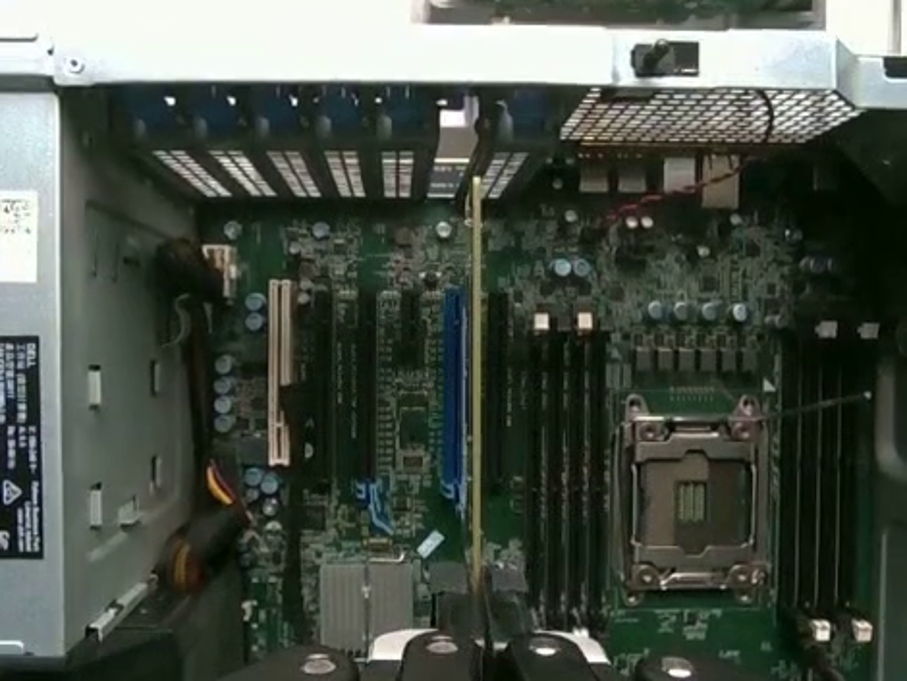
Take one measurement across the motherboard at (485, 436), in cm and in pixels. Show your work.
Physical size ≈ 31.6 cm
Edge pixels: (215, 429), (865, 446)
Apparent size = √((865 - 215)² + (446 - 429)²) = 650 px
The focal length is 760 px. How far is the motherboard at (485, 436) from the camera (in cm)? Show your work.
Depth = focal length × physical size / apparent size = 760 × 31.6 / 650 = 36.9 cm
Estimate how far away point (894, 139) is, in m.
0.286
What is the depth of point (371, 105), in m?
0.249
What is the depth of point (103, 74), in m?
0.210
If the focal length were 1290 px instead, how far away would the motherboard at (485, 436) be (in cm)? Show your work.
Depth = focal length × physical size / apparent size = 1290 × 31.6 / 650 = 62.7 cm
